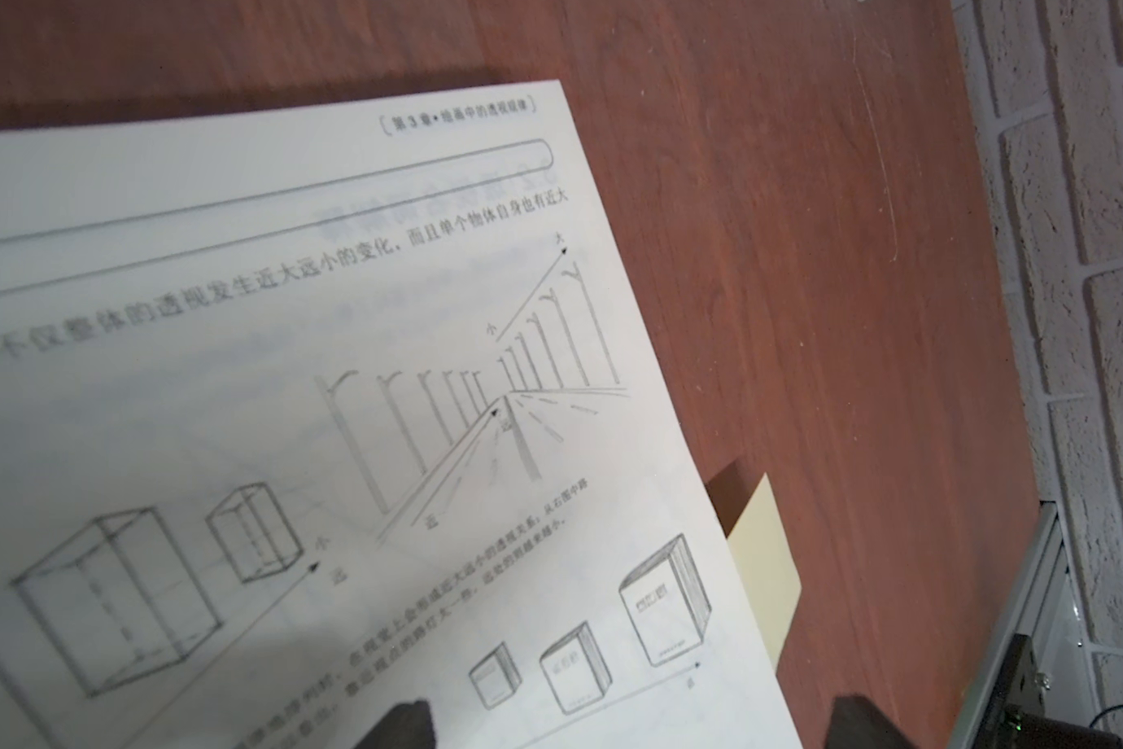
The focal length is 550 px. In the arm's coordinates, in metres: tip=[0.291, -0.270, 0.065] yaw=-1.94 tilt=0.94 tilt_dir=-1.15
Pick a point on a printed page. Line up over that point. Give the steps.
Printed page: at (286, 475)
Spot straight below the gripper: (501, 648)
Offset right in the image ≈ -0.046 m
Offset up in the image ≈ 0.038 m
Image right, in the arm's axes = (cos(yaw), sin(yaw)) = (cos(-1.94), sin(-1.94)) = (-0.361, -0.933)
Image up, in the arm's axes = (-sin(yaw), cos(yaw)) = (0.933, -0.361)
Move = offset right × image right + offset up × image up = -0.046 × (-0.361, -0.933) + 0.038 × (0.933, -0.361) = (0.052, 0.029) m
Target = tip + move = (0.291, -0.270) + (0.052, 0.029) = (0.343, -0.241) m
Length of the move = √(0.052² + 0.029²) = 0.060 m
Lined up already (within 0.02 m)? 0.060 ≥ 0.02, so no
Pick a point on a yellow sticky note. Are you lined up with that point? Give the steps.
Yellow sticky note: at (758, 542)
Spot straight below the gripper: (501, 648)
Offset right in the image ≈ 0.104 m
Offset up in the image ≈ 0.016 m
Image right, in the arm's axes = (cos(yaw), sin(yaw)) = (cos(-1.94), sin(-1.94)) = (-0.361, -0.933)
Image up, in the arm's axes = (-sin(yaw), cos(yaw)) = (0.933, -0.361)
Move = offset right × image right + offset up × image up = 0.104 × (-0.361, -0.933) + 0.016 × (0.933, -0.361) = (-0.023, -0.103) m
Target = tip + move = (0.291, -0.270) + (-0.023, -0.103) = (0.268, -0.373) m
Length of the move = √((-0.023)² + (-0.103)²) = 0.106 m
Lined up (within 0.02 m)? 0.106 ≥ 0.02, so no
